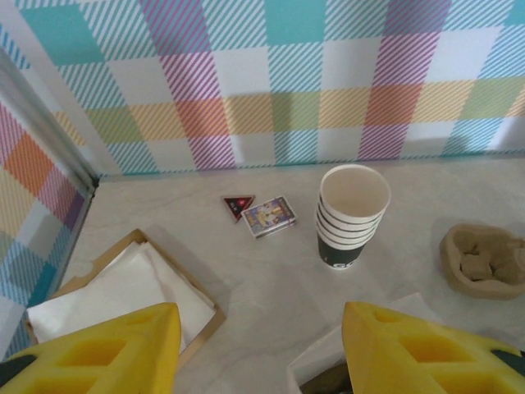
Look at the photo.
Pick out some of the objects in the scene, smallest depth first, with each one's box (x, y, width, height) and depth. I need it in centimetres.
- stacked paper cup: [315, 164, 75, 104]; 41.1 cm
- white napkin: [27, 243, 188, 109]; 52.0 cm
- cardboard tray: [25, 229, 201, 140]; 55.7 cm
- small matchbox: [242, 196, 55, 43]; 59.1 cm
- black triangular object: [221, 195, 34, 27]; 62.8 cm

